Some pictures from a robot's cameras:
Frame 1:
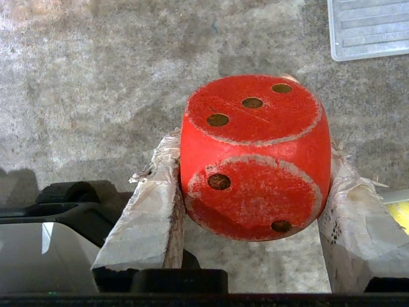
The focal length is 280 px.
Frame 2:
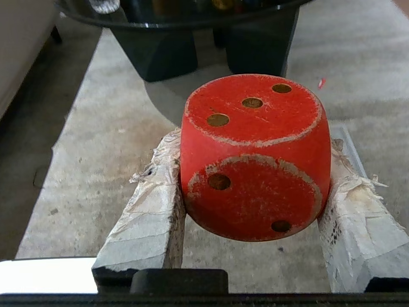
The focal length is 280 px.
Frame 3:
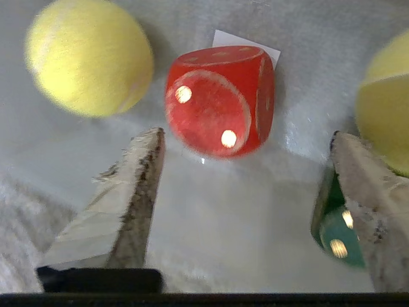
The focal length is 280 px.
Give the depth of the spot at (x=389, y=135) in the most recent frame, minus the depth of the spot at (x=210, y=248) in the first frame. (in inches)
-18.9 inches
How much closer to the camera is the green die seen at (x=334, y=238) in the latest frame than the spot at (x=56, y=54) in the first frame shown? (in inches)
17.6 inches
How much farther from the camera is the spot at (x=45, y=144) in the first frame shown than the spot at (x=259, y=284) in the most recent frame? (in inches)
13.2 inches
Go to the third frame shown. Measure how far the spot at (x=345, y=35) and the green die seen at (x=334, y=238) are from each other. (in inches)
around 4.5 inches
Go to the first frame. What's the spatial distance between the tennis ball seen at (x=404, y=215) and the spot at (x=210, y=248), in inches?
around 15.2 inches
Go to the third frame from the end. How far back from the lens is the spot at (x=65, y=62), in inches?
around 23.0 inches
